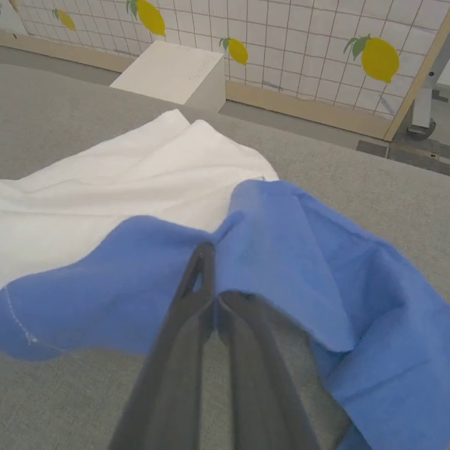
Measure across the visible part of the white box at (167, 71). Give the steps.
Real size ≈ 26.3 cm
Edges: (131, 63), (224, 84)
Apparent size = √((224 - 131)² + (84 - 63)²) = 95 px
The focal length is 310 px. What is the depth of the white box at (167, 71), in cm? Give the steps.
Distance from the camera = focal length × real size / apparent size = 310 × 26.3 / 95 = 85.8 cm
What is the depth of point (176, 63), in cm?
81.9
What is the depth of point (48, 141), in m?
0.356
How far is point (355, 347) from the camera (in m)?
0.182
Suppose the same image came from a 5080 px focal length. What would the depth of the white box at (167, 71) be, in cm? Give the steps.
Distance from the camera = focal length × real size / apparent size = 5080 × 26.3 / 95 = 1406.4 cm
